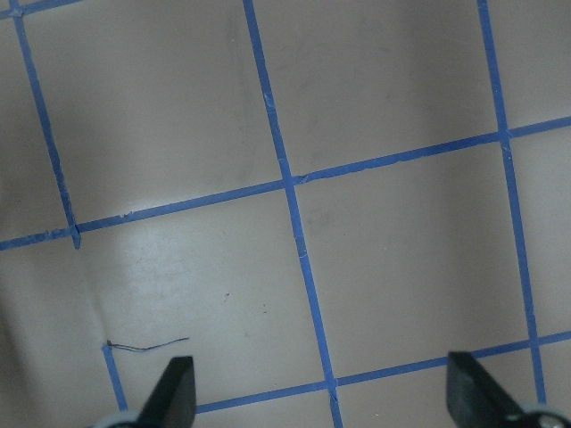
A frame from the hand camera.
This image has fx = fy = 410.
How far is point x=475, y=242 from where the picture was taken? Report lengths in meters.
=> It's 0.461 m away.
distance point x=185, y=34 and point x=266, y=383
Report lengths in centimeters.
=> Close to 40.2 cm.
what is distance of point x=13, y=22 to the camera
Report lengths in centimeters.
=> Depth: 43.6 cm.
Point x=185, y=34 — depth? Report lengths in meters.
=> About 0.437 m.
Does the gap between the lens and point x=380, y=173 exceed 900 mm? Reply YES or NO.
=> NO
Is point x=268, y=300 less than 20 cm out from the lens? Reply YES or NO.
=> NO
